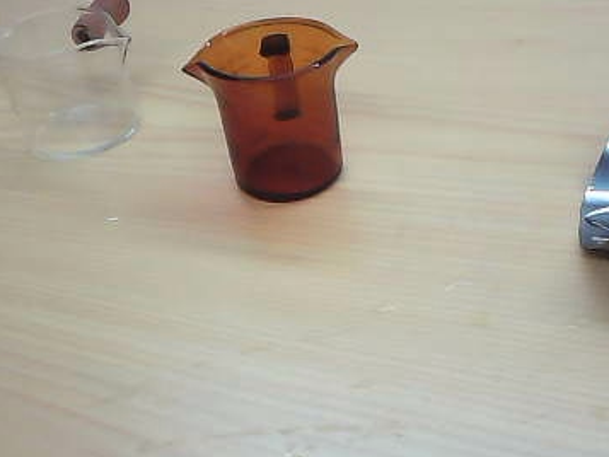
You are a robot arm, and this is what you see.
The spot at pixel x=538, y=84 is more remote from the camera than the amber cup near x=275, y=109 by 8 cm.
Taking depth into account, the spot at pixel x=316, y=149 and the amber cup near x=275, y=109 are 3 cm apart.
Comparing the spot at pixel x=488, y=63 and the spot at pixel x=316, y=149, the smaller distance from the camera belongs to the spot at pixel x=316, y=149.
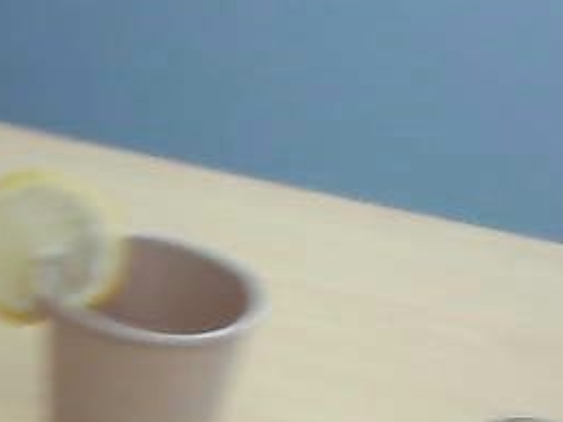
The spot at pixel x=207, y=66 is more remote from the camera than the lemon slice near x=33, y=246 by 40 cm.
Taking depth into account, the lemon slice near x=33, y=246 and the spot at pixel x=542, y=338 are 36 cm apart.
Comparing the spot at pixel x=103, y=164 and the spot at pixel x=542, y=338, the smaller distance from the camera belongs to the spot at pixel x=542, y=338.
